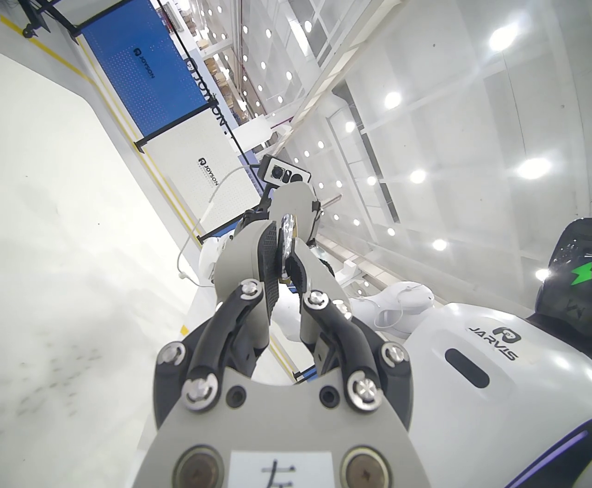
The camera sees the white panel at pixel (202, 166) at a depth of 282cm.
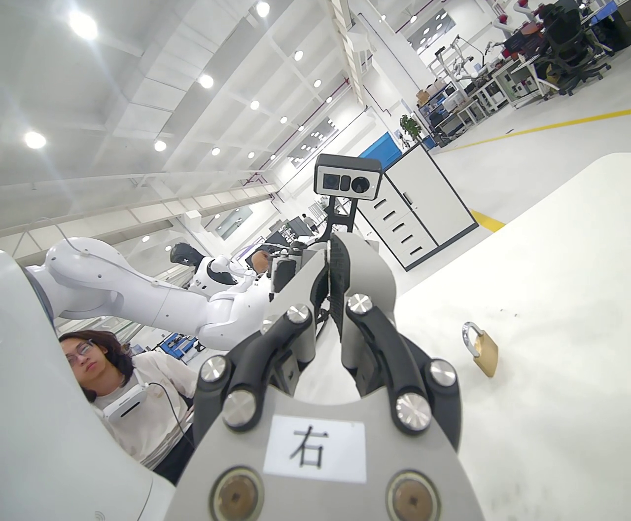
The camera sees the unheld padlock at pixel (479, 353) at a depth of 27cm.
